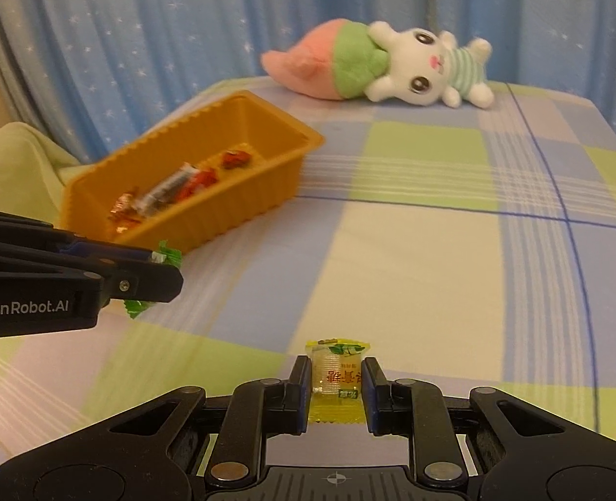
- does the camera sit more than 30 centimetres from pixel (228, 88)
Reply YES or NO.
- YES.
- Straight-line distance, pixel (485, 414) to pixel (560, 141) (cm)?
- About 46.8 centimetres.
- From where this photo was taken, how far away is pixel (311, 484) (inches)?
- About 2.0 inches.
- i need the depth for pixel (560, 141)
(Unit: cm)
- About 38.5 centimetres.
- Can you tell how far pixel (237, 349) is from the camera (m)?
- About 0.255 metres.
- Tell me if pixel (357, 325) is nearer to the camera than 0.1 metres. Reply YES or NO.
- NO.
